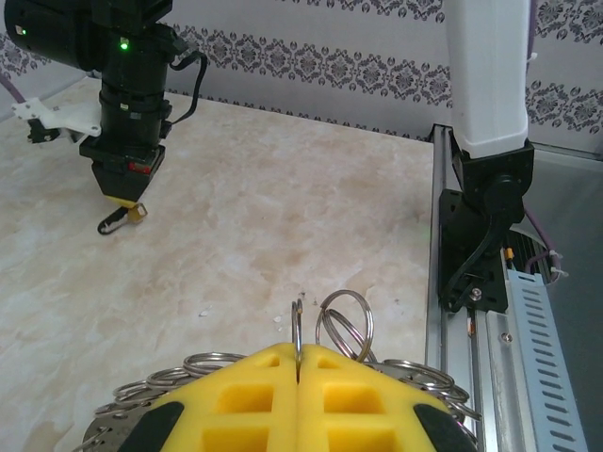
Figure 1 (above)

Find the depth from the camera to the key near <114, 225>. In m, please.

0.437 metres.

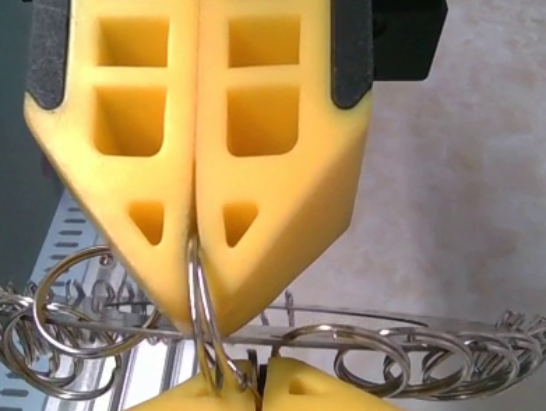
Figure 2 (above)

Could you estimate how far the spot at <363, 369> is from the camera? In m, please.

0.345 metres.

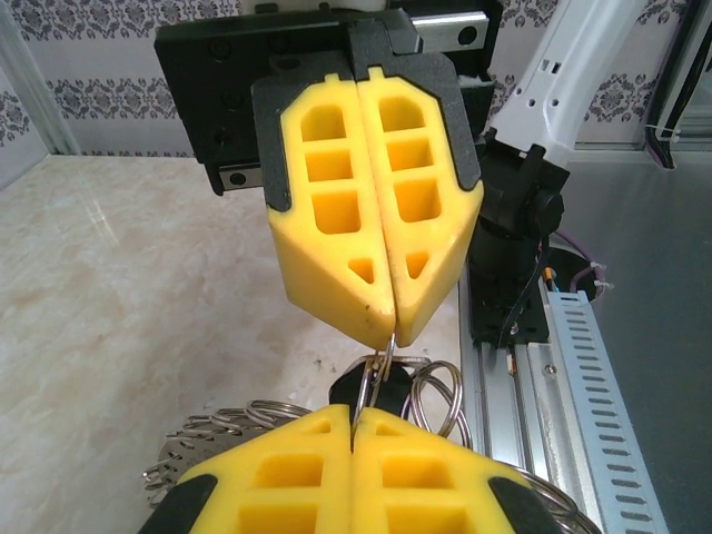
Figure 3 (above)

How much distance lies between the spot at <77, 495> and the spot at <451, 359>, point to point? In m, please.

0.319 metres.

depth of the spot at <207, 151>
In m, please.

0.144 metres.

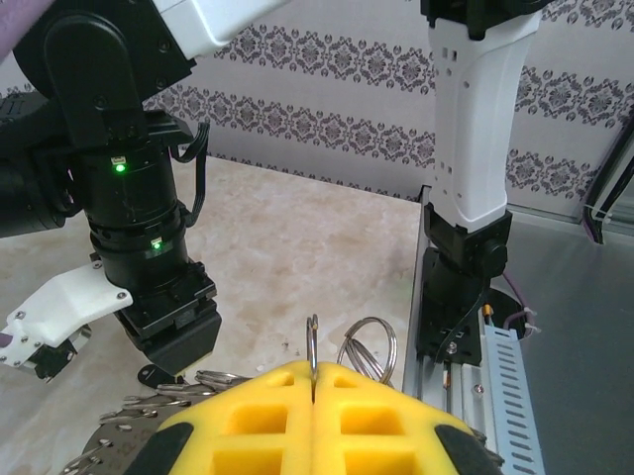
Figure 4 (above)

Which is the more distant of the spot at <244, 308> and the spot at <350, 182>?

The spot at <350, 182>.

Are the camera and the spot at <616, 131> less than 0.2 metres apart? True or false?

False.

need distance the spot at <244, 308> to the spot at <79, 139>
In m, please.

0.307 metres.

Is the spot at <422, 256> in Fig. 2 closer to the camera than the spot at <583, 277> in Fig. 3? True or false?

True.

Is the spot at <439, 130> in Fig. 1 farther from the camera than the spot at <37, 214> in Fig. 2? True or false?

True.

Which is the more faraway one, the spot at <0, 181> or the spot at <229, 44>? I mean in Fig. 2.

The spot at <0, 181>.

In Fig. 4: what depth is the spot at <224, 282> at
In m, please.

0.493 metres.

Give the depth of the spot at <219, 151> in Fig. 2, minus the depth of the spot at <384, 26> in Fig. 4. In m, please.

-0.548 metres.

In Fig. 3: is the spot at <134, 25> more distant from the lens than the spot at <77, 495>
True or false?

True.

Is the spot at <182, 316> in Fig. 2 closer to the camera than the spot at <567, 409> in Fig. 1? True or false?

True.

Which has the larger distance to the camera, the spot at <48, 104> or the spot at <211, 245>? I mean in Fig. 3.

The spot at <48, 104>.

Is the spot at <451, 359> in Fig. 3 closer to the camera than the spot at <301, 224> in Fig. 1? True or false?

True.

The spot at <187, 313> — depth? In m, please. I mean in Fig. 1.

0.366 metres.

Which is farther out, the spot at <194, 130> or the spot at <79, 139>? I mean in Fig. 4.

The spot at <194, 130>.

